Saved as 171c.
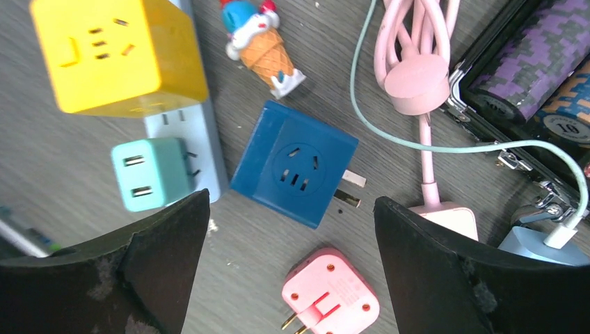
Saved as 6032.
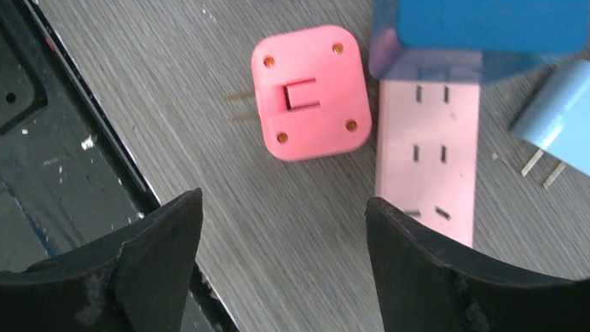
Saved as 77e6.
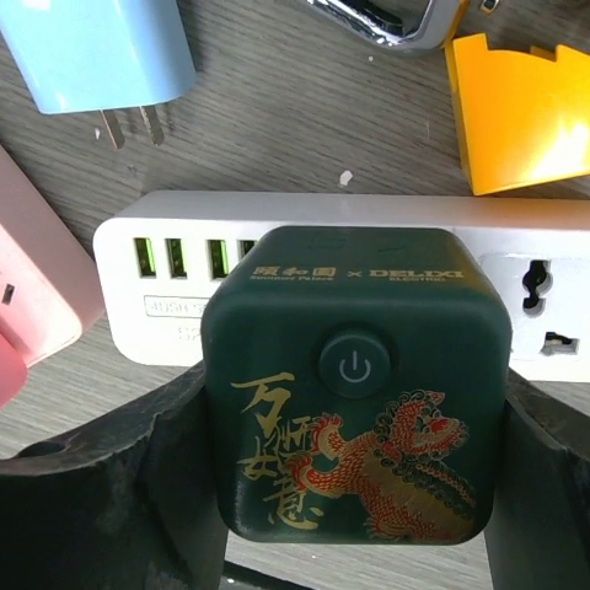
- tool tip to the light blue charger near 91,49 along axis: 2 in
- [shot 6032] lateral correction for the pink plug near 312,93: Right
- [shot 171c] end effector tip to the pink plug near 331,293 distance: 4 in
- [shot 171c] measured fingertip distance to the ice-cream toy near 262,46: 4 in
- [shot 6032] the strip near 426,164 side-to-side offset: 3 in to the right
